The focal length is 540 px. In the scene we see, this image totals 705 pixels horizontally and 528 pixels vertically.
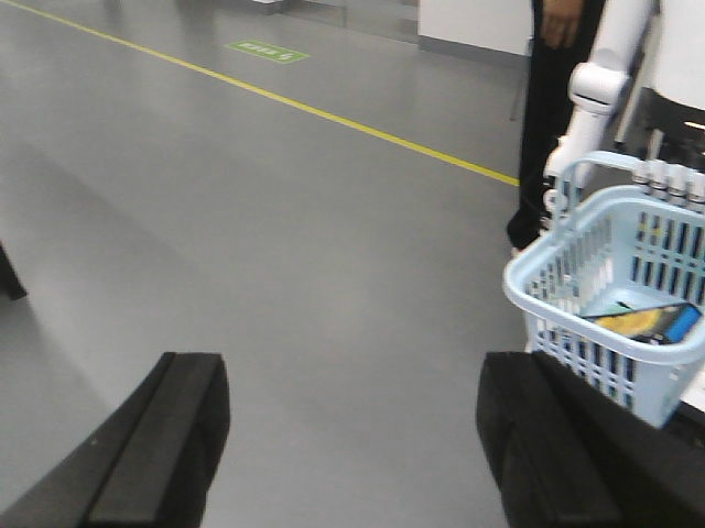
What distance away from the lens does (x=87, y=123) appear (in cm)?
306.4

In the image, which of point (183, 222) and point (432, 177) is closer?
point (183, 222)

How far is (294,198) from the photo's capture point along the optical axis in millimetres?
2333

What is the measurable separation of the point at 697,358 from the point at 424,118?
2627mm

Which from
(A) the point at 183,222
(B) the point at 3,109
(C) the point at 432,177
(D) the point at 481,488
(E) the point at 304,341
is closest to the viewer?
(D) the point at 481,488

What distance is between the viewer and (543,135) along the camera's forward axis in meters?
1.554

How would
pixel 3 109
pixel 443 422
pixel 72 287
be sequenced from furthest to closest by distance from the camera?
pixel 3 109
pixel 72 287
pixel 443 422

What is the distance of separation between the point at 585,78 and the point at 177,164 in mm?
2023

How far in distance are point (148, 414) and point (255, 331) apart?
1.577 m

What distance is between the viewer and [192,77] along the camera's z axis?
148.36 inches

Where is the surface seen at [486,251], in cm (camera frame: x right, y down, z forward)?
(49.3, 1.6, 198.4)

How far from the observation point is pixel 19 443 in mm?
1321

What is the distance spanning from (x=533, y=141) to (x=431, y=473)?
3.138 ft

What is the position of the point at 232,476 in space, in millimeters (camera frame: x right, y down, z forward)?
(-271, 527, 1248)

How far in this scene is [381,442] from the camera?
1318 mm

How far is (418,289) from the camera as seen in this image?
5.921 feet

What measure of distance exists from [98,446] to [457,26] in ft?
14.142

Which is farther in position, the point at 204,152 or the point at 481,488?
the point at 204,152

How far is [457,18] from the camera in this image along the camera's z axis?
3960 millimetres

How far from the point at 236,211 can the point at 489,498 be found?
4.847 ft

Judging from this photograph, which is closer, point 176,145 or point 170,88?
point 176,145

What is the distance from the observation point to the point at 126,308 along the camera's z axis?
5.698ft

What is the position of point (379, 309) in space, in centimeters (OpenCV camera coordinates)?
(8.9, 20.0, 172.4)
